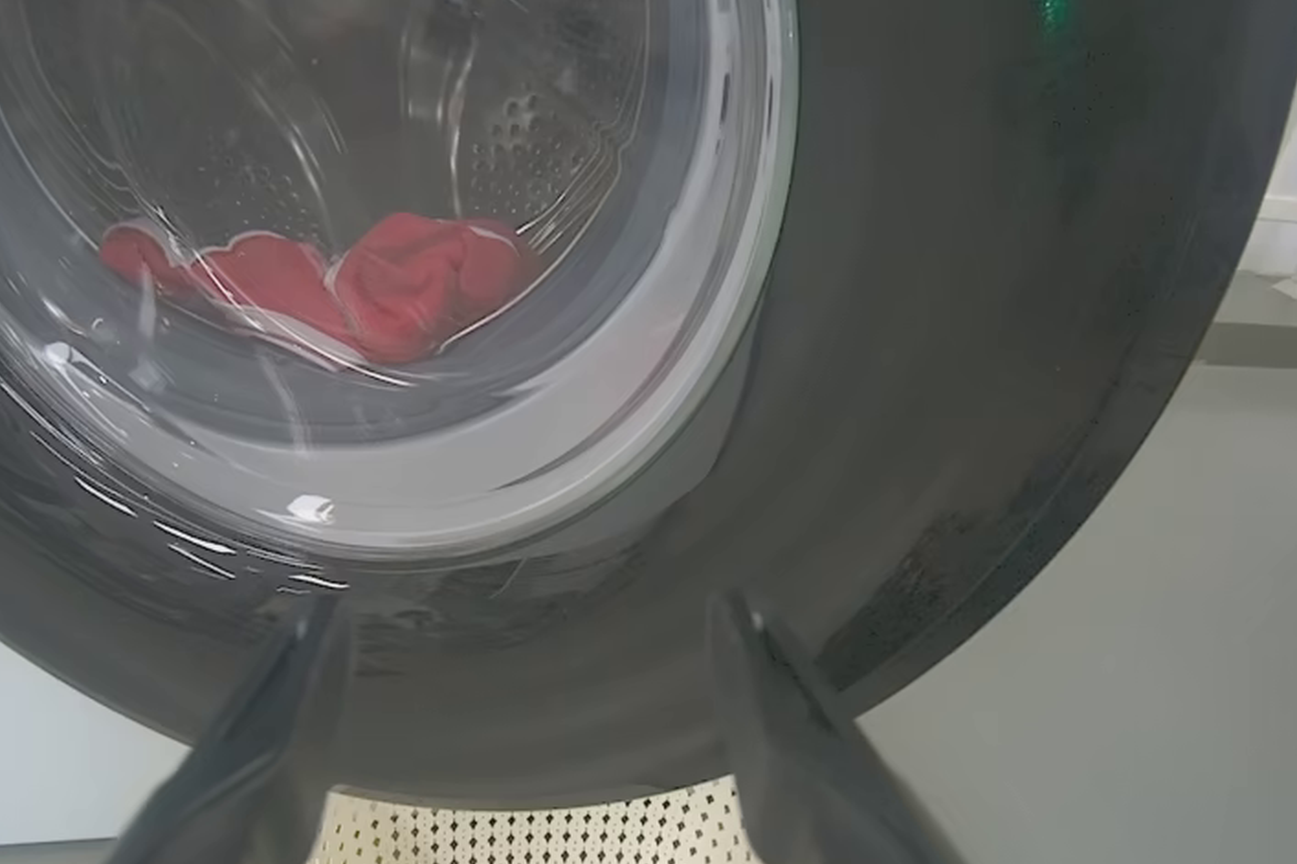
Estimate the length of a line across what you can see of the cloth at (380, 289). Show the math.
Real size ~ 18.4 cm
Edges: (167, 297), (526, 285)
Size in pixels = sqrt((526 - 167)**2 + (297 - 285)**2) = 359 px
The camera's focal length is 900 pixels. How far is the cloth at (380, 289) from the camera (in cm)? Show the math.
Depth = focal length * real size / size in pixels = 900 * 18.4 / 359 = 46.1 cm
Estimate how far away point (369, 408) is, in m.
0.453
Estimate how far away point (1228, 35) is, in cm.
17.0
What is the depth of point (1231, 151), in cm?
18.1
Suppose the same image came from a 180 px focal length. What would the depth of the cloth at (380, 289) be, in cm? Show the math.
Depth = focal length * real size / size in pixels = 180 * 18.4 / 359 = 9.2 cm
